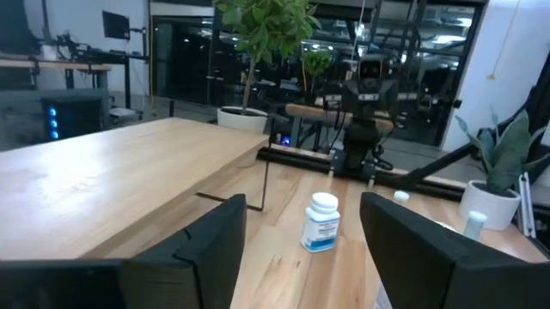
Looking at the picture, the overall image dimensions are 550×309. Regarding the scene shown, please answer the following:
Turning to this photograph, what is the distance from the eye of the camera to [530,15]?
3.531 meters

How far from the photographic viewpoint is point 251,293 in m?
0.338

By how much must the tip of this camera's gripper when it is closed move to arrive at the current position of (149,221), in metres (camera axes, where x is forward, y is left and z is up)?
(0.100, 0.107, -0.030)

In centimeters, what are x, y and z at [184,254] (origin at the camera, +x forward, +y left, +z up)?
(6.1, 2.0, -2.1)

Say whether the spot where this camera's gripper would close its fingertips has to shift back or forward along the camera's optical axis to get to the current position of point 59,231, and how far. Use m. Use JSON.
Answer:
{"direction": "forward", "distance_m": 0.064}

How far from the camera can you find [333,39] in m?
3.860

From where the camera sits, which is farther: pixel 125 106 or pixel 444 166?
pixel 125 106

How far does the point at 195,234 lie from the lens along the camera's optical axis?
70 millimetres

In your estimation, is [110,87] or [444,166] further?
[110,87]

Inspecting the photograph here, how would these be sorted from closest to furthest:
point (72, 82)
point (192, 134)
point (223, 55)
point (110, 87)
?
point (192, 134)
point (72, 82)
point (110, 87)
point (223, 55)

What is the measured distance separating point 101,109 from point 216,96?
1826mm

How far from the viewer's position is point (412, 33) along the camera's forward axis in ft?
12.994

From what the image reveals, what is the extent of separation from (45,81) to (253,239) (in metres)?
4.038

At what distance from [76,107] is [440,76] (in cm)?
470.6

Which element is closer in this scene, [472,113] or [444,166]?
[444,166]

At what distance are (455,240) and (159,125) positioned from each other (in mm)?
464

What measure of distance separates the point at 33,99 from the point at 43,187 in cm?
364.2

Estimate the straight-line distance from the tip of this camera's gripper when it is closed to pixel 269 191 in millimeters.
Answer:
513

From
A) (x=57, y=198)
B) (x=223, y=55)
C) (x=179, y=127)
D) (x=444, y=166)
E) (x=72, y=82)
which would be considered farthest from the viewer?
(x=223, y=55)

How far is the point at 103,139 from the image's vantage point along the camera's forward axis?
35.4cm

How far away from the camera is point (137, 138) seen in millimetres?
377

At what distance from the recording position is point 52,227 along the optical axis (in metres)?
0.176

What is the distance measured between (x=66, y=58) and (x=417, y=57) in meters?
4.696

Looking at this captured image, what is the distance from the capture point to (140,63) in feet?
14.639

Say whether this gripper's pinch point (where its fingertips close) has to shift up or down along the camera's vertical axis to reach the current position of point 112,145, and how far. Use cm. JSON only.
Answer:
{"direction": "up", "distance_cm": 3.4}

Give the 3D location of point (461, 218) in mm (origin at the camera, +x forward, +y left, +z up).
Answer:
(614, -408, -135)

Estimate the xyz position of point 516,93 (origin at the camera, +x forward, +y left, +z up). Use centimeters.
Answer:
(372.5, -322.5, 86.5)
